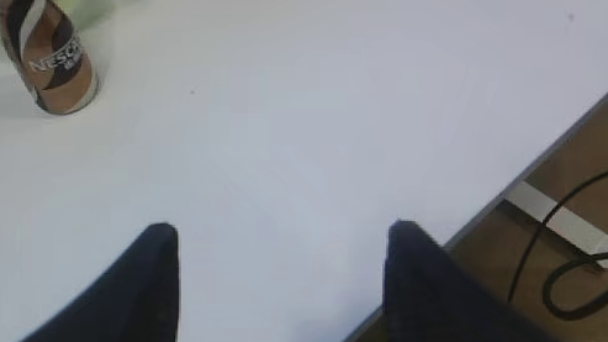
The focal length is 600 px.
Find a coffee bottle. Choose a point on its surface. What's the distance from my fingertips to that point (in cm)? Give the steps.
Where the fingertips would meet: pixel (281, 265), depth ≈ 12.0 cm
Coffee bottle: pixel (40, 38), depth ≈ 48.5 cm
Ahead = object depth - fingertip depth = 48.5 - 12.0 = 36.5 cm
Right of the fingertips ≈ -18.5 cm
Down from the fingertips ≈ -8.5 cm
Straight-line distance = √(ahead² + right² + down²) = √(36.5² + (-18.5)² + (-8.5)²) = 41.8 cm
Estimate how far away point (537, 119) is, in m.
0.47
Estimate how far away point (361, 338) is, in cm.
39.1
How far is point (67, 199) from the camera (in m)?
0.48
